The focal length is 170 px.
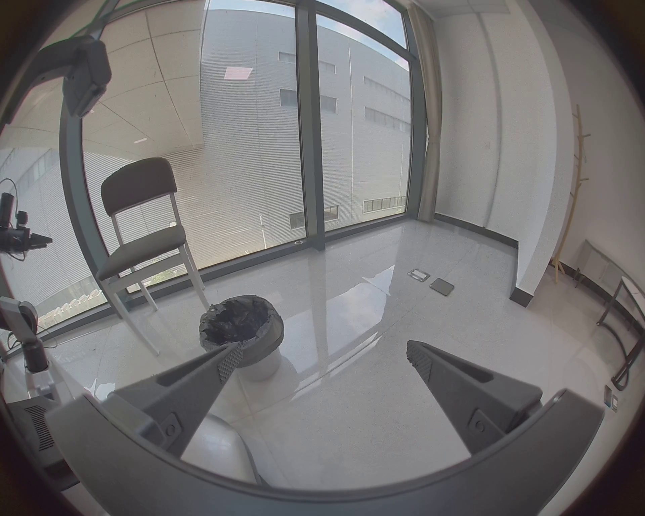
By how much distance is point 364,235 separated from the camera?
1608mm

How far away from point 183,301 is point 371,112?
6.973 ft

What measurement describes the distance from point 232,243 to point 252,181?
0.440 metres

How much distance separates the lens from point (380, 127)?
143.2cm

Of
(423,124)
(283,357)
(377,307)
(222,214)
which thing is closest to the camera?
(283,357)

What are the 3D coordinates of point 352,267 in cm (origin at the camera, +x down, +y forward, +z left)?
(6.2, 114.4, -20.5)

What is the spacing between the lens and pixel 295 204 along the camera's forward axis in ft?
4.216

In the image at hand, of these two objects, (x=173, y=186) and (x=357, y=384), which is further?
(x=173, y=186)

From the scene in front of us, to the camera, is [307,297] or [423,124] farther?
[423,124]

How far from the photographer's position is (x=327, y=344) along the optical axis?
2.148ft

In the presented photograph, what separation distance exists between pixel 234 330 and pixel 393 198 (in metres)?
2.054

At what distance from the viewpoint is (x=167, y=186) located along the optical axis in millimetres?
646

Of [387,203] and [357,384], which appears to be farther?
[387,203]

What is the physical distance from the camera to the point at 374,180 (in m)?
1.654

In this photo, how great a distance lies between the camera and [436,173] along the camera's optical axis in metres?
1.715

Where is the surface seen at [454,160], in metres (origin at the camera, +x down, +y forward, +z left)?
(-1.225, 1.667, -1.668)

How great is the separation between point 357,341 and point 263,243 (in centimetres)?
94.9

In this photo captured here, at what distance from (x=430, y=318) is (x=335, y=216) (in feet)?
3.679

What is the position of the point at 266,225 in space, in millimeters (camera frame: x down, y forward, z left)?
(-236, 1223, 404)

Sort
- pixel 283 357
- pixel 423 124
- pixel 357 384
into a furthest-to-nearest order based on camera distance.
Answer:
pixel 423 124, pixel 283 357, pixel 357 384

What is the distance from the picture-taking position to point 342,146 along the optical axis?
129.2 centimetres

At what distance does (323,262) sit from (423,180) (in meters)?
1.716

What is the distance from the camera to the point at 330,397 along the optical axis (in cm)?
46.7
